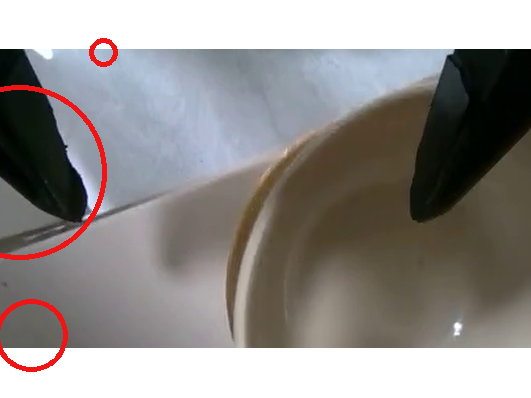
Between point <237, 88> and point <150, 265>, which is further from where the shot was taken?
point <237, 88>
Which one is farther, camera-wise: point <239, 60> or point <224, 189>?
point <239, 60>
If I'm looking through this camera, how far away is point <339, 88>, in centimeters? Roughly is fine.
~64 cm
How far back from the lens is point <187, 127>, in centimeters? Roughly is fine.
~60 cm
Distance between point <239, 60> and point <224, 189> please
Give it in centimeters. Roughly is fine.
~20 cm
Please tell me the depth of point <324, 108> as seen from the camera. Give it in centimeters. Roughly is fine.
~64 cm
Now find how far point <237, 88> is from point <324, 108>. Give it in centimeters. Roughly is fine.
~13 cm
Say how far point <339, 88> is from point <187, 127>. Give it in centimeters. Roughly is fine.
~23 cm
